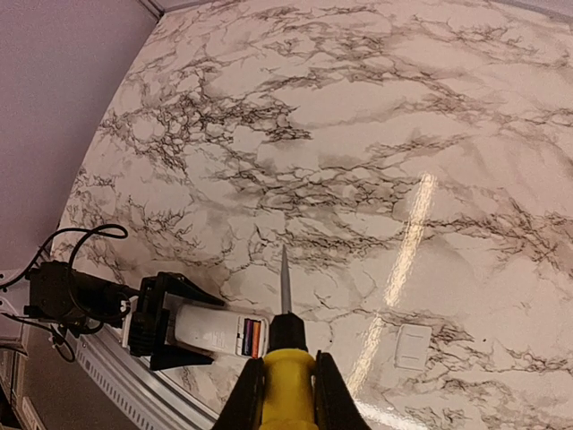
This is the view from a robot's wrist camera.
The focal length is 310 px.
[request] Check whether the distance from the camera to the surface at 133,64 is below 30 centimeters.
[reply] no
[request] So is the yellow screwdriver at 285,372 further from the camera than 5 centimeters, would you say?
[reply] yes
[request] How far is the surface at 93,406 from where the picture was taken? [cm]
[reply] approximately 43.3 centimeters
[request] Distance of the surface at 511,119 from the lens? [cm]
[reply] approximately 28.9 centimeters
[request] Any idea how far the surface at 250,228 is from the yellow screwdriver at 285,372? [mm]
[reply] approximately 312 millimeters
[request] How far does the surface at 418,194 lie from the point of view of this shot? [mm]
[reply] approximately 319 millimeters
